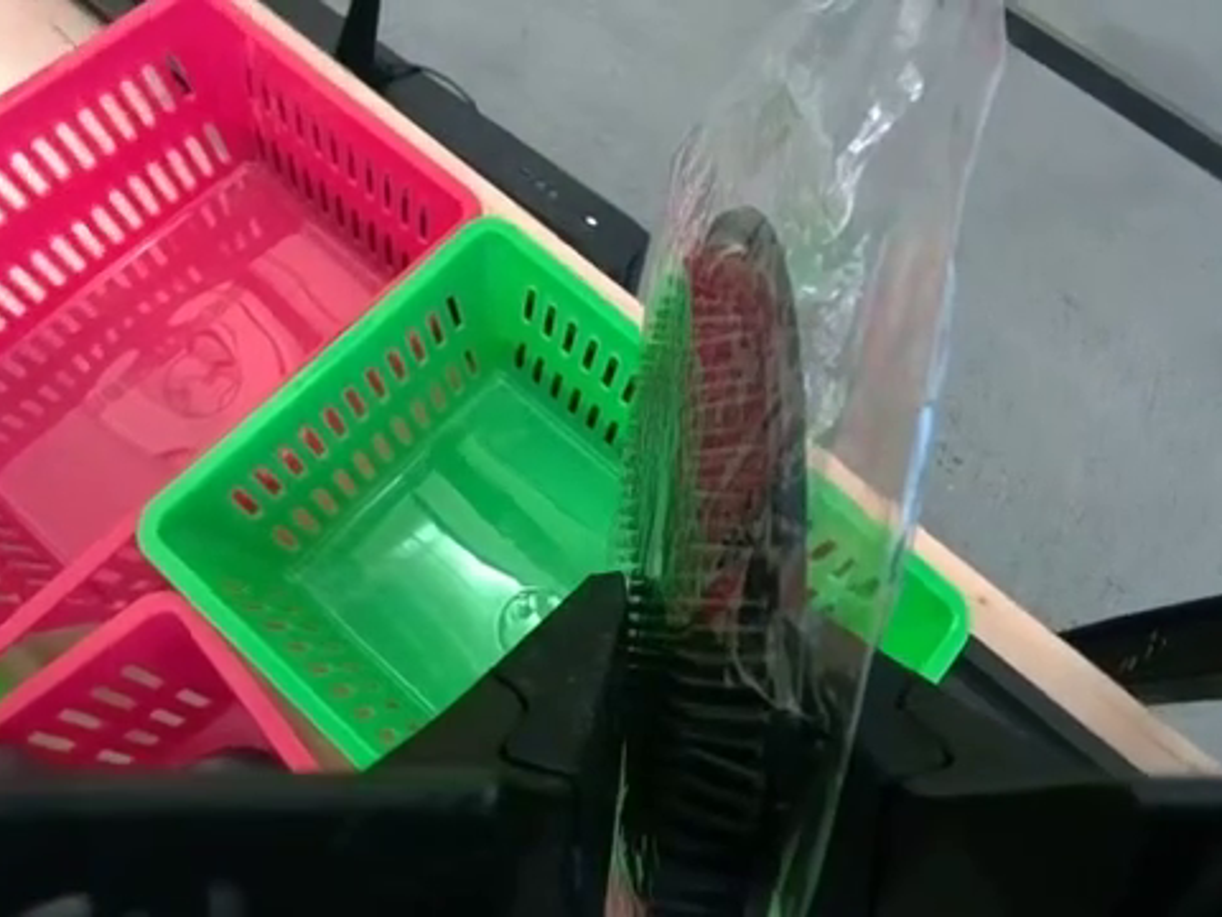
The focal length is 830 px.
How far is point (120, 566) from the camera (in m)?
0.18
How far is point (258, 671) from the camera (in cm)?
17.3
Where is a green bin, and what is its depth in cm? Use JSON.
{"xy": [385, 523], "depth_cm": 23.5}
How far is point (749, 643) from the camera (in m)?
0.07
